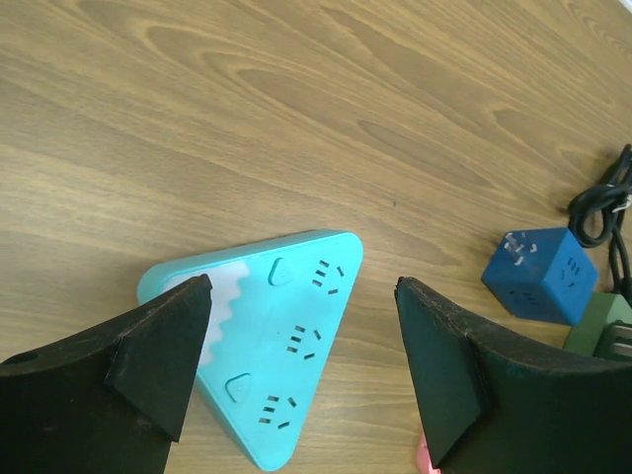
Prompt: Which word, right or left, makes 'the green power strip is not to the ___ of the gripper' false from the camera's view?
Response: right

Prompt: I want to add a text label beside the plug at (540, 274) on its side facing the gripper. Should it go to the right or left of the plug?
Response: left

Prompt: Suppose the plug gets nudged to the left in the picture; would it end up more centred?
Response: yes

